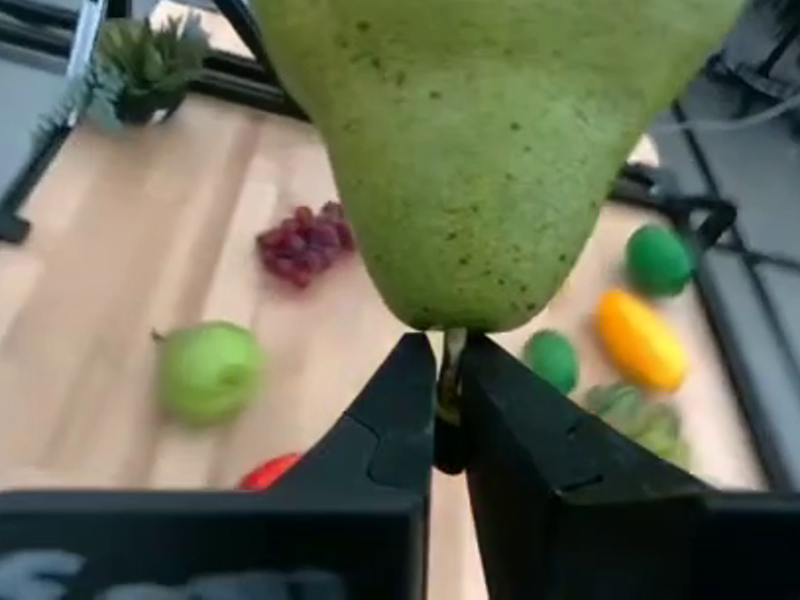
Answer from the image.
> Set the gripper width for the green pear at (211,355): how wide is it? No need to be exact.
0.07 meters
> Checking: how far is the green pear at (211,355) from my camera right now? No need to be exact.
0.45 meters
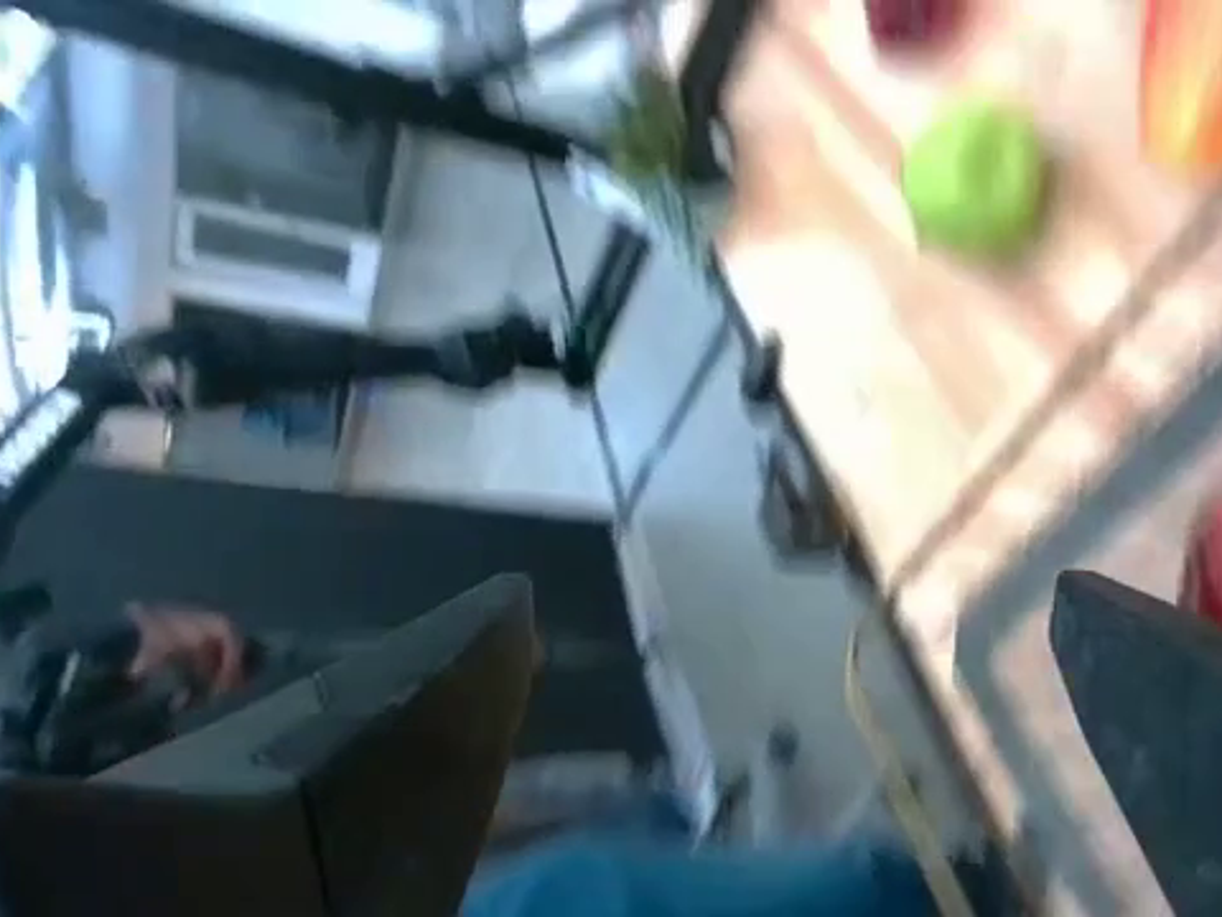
> Checking: how far is the green pear at (976,161) from my camera right now? No need to be exact.
0.39 meters
